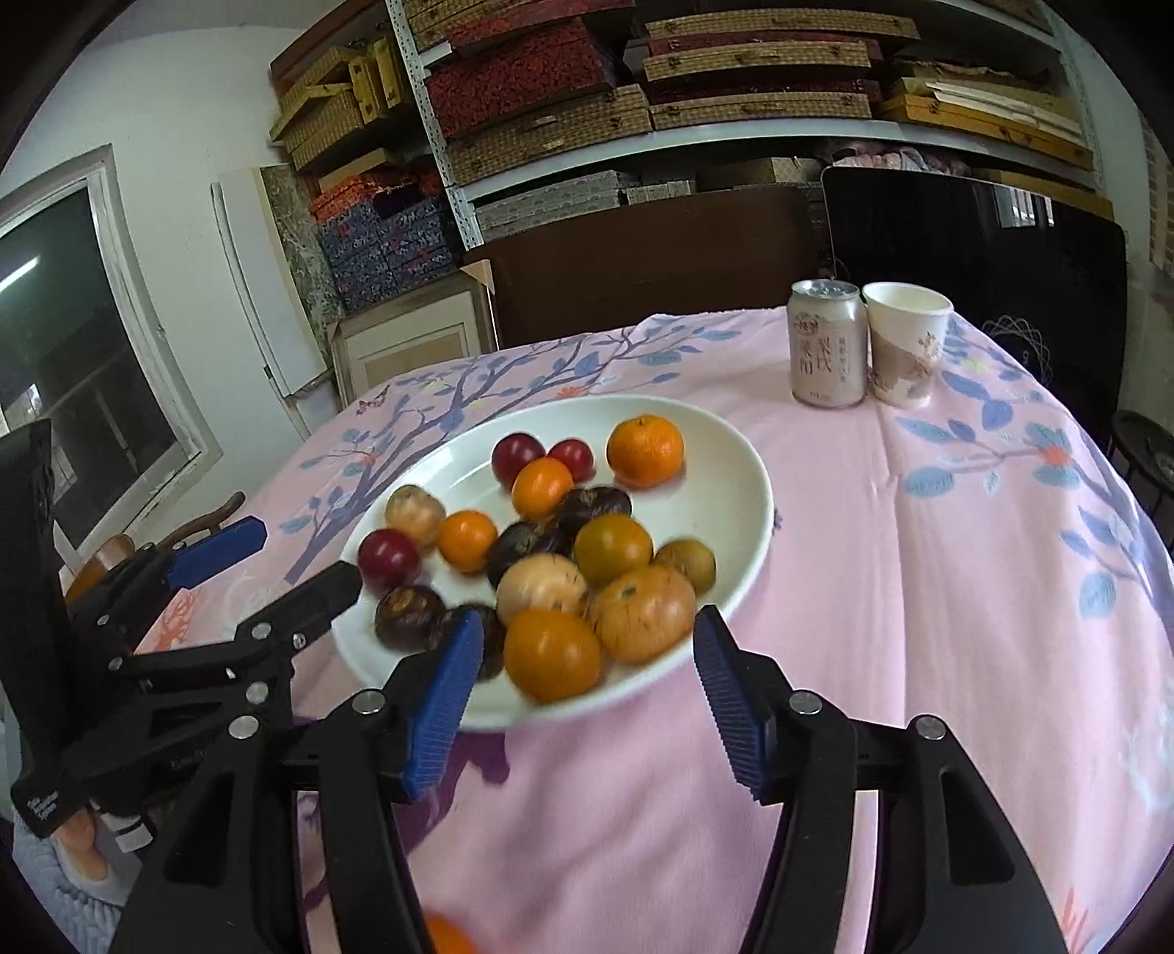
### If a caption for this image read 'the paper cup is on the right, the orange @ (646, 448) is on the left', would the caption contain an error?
no

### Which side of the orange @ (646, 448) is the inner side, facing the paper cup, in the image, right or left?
right

